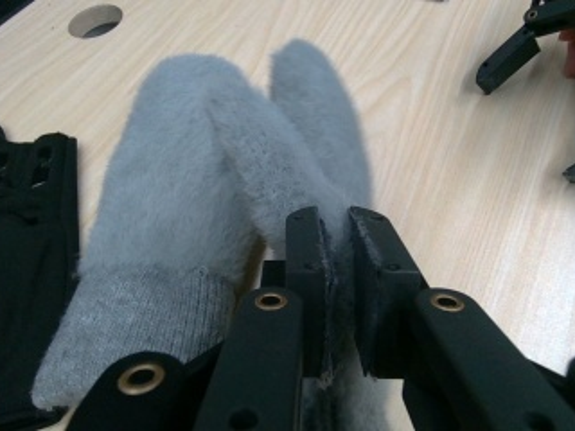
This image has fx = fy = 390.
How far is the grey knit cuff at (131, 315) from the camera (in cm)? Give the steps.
Physical size ≈ 8.0 cm
Endpoints: (49, 348), (221, 280)
Apparent size = √((221 - 49)² + (348 - 280)²) = 185 px
Distance from the camera = focal length · physical size / apparent size = 390 · 8.0 / 185 = 16.9 cm
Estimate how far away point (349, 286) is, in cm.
10.6
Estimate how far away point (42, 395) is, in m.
0.166
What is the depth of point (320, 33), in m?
0.316
